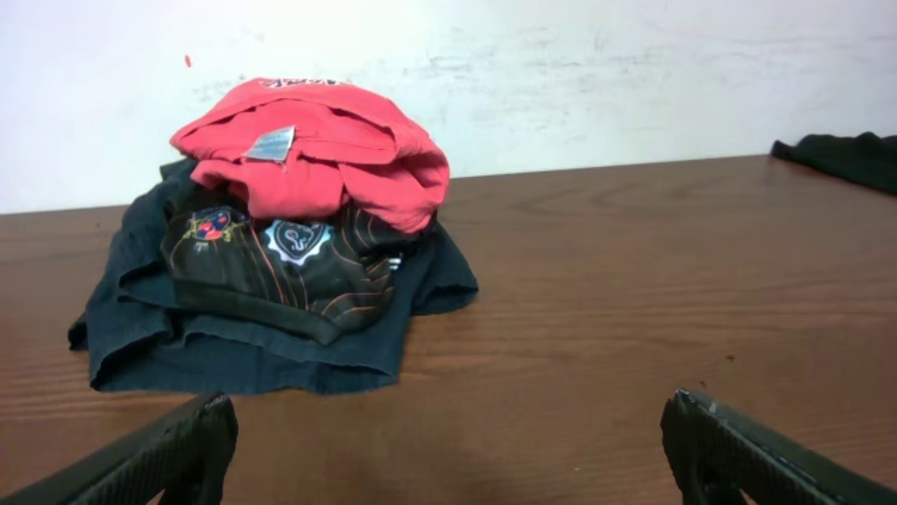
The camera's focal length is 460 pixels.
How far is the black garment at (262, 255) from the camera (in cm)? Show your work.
True span ≈ 16.7 cm
Edge pixels: (168, 231), (392, 289)
Apparent span = √((392 − 168)² + (289 − 231)²) = 231 px
Distance = focal length × true span ÷ apparent span = 460 × 16.7 ÷ 231 = 33.3 cm
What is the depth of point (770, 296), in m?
0.387
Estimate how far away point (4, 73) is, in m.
0.484
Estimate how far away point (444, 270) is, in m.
0.385
